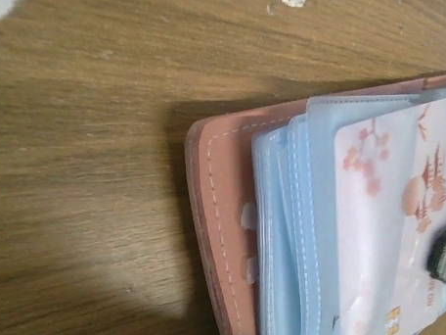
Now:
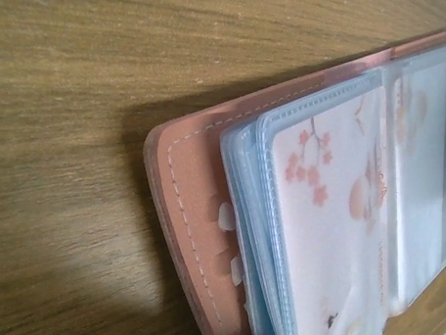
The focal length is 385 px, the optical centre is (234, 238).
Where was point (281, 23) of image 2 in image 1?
[346, 49]
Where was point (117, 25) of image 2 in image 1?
[218, 42]
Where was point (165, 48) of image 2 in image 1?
[252, 64]
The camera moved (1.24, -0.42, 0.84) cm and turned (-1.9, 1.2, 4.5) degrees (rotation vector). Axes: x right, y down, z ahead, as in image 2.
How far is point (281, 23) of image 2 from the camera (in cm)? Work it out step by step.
Same point in image 1: (346, 49)
Lens distortion: small
Corrected for the turn = (346, 49) rotated by (1.9, -1.2, -4.5) degrees = (323, 26)
Disparity in x = 323 − 281 = 42 px
Pixels from centre = 323 − 234 = 89 px
Depth = (focal length × move right − pixels from centre × move ahead) ÷ disparity = (385 × 1.24 − 89 × 0.84) ÷ 42 = (477.4 − 74.76) ÷ 42 = 402.64 ÷ 42 = 9.6 cm
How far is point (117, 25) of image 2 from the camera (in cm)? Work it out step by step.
Same point in image 1: (218, 42)
Lens distortion: small
Corrected for the turn = (218, 42) rotated by (1.9, -1.2, -4.5) degrees = (193, 28)
Disparity in x = 193 − 117 = 76 px
Pixels from centre = 193 − 234 = -41 px
Depth = (focal length × move right − pixels from centre × move ahead) ÷ disparity = (385 × 1.24 − (-41) × 0.84) ÷ 76 = (477.4 − (-34.44)) ÷ 76 = 511.84 ÷ 76 = 6.7 cm
